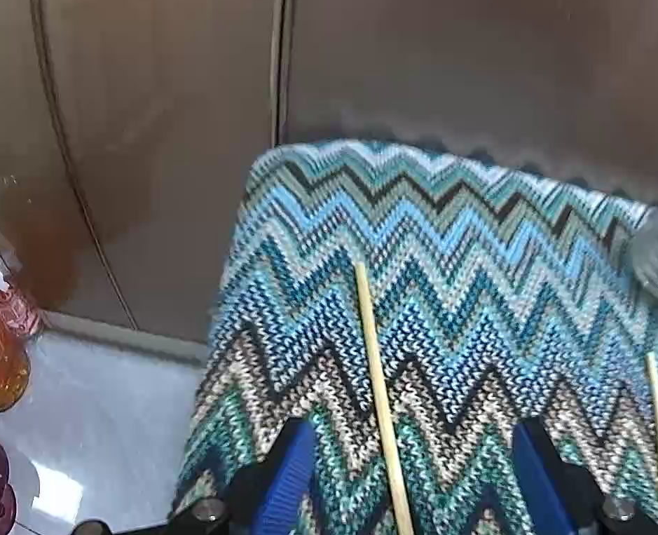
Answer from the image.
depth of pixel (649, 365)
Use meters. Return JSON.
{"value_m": 0.202}
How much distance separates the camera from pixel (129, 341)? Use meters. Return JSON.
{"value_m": 0.703}
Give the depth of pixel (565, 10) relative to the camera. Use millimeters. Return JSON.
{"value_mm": 232}
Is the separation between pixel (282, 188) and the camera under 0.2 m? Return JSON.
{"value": false}
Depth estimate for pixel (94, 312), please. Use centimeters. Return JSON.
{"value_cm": 65.5}
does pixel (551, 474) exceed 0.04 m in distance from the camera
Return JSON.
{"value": true}
